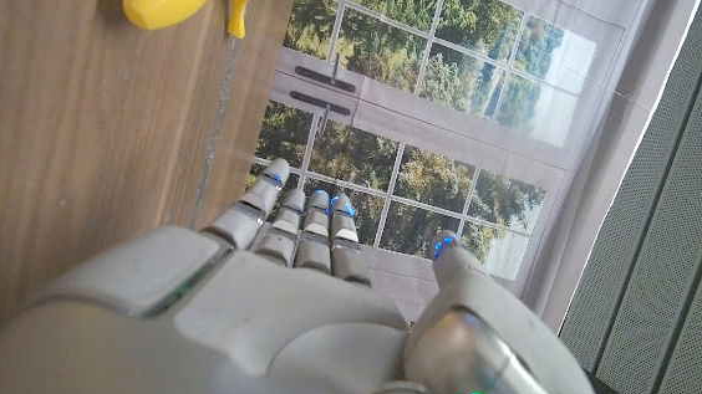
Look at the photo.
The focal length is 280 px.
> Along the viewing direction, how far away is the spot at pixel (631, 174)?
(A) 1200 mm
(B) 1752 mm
A
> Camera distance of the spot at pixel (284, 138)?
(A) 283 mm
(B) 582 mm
B
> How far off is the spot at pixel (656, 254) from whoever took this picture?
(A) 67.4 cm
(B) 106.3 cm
B
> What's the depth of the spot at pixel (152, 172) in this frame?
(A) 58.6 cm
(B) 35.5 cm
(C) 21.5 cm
C
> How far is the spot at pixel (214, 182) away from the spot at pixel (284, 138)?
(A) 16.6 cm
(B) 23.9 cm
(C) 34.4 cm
B
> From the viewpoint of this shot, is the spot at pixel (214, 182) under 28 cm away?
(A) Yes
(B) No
B
